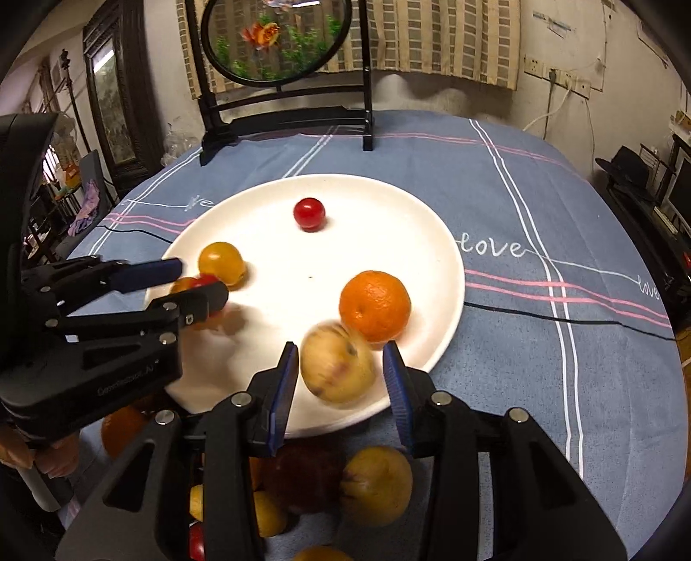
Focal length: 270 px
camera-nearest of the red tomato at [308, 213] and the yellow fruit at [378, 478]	The yellow fruit
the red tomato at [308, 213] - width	2.9 centimeters
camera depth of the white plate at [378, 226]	24.3 centimeters
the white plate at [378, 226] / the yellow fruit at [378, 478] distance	20.5 centimeters
